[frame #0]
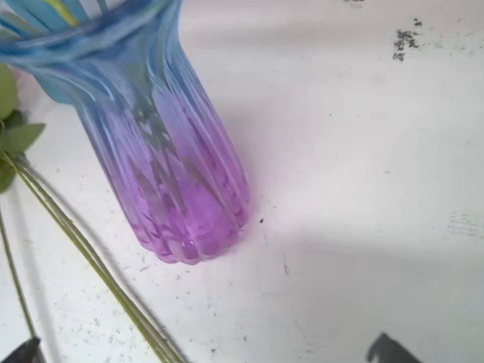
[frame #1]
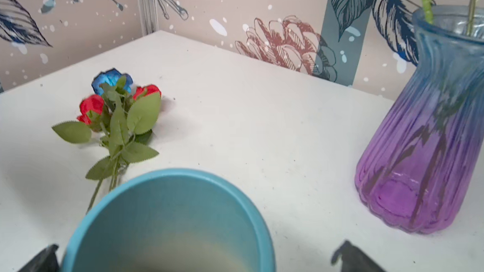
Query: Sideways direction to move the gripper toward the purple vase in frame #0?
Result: Left.
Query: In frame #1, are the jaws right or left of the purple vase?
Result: Left.
